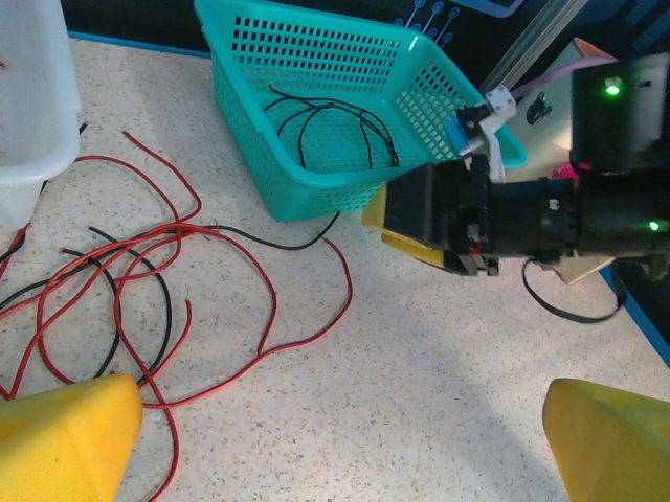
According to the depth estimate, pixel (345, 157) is 51.9 centimeters from the camera.
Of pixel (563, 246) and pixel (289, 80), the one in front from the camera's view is pixel (563, 246).
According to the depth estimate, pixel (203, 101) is 47.1 centimeters from the camera.
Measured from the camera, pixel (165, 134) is 42.1 centimeters away.
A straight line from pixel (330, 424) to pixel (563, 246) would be 21.9 centimeters long.
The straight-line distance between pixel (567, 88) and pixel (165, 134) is 50.3 centimeters.
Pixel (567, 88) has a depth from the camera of 53.1 centimeters.
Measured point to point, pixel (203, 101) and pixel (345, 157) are 18.2 centimeters apart.
